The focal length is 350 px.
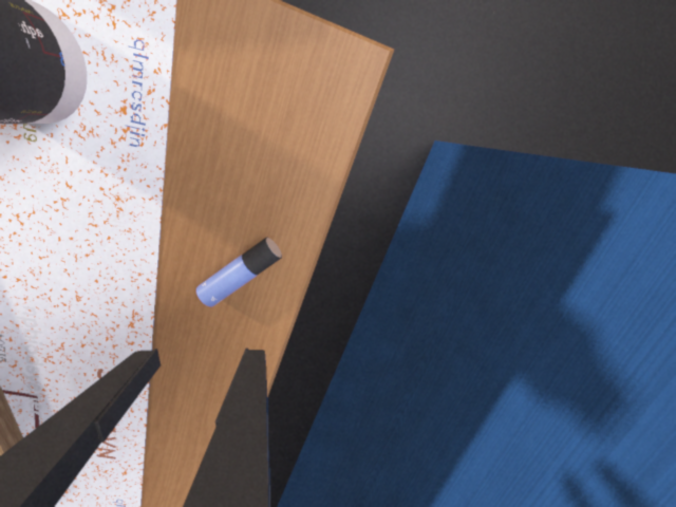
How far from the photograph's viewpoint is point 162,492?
0.863ft

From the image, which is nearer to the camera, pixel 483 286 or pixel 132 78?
pixel 132 78

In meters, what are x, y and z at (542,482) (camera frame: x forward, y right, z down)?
(0.274, 0.159, 0.178)

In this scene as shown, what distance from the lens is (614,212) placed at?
28.9cm

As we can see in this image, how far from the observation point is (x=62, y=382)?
226mm

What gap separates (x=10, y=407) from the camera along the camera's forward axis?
23.1cm

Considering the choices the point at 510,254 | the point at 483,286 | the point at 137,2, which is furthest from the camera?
the point at 483,286

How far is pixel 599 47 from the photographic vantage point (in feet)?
2.467

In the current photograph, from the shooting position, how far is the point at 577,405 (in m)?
0.267

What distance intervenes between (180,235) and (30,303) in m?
0.101

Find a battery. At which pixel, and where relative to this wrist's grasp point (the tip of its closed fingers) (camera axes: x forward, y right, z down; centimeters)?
(239, 271), offset (6.7, -0.6, -2.6)

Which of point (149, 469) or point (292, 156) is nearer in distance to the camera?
point (292, 156)

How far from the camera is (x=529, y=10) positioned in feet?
2.378

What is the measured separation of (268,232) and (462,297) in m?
0.354

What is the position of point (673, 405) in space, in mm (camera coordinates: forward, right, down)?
(208, 198, 90)

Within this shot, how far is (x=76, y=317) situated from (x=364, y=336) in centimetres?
69.4

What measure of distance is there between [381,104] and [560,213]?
53.3cm

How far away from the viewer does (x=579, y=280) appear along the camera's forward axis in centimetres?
30.1
